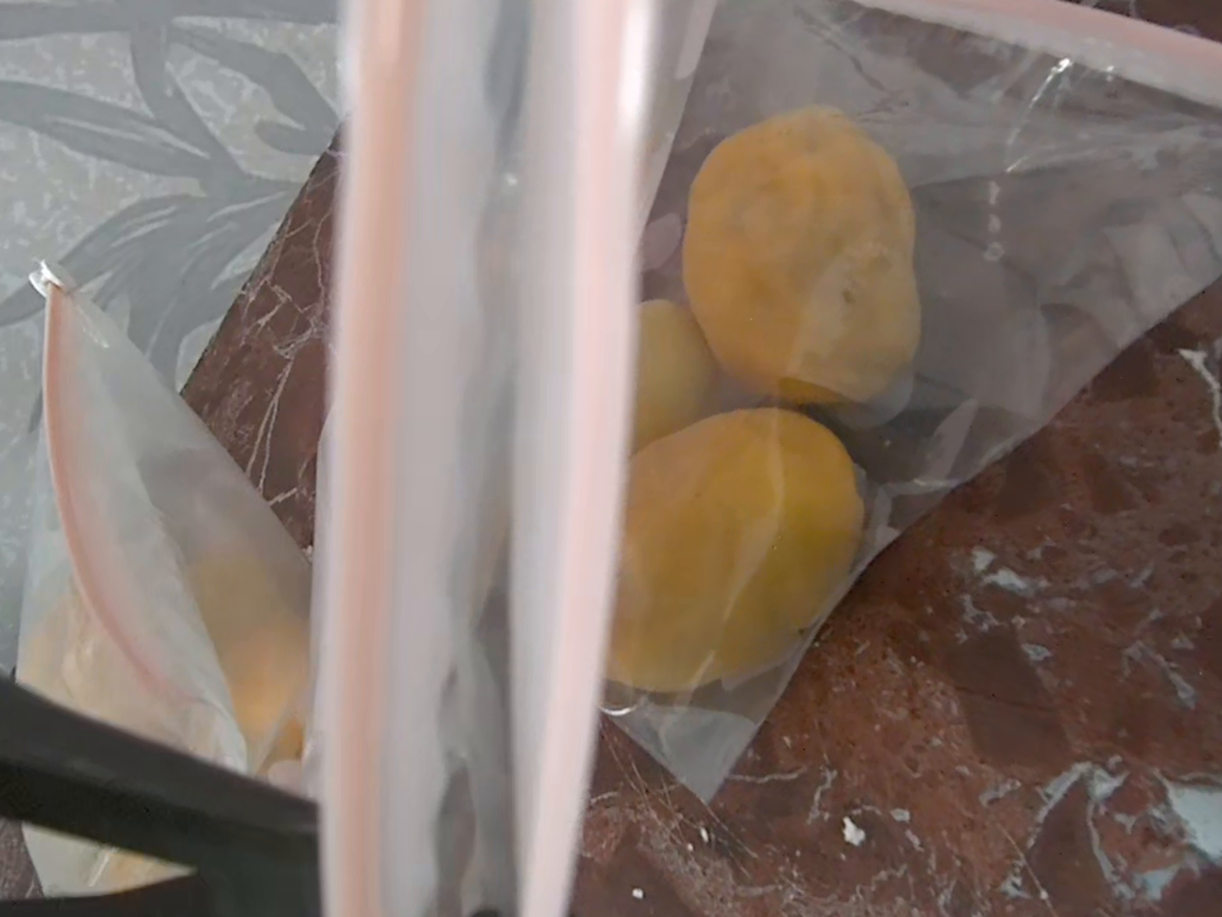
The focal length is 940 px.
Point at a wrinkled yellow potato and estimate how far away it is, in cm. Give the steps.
Position in the image: (799, 219)
Opposite edges: (790, 113), (808, 402)
Apparent size = sqrt((808 - 790)**2 + (402 - 113)**2) = 290 px
Physical size ~ 8.1 cm
Depth = focal length * physical size / apparent size = 940 * 8.1 / 290 = 26.3 cm
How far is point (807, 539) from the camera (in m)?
0.230
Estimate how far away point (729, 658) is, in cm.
23.3
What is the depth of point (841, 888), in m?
0.232
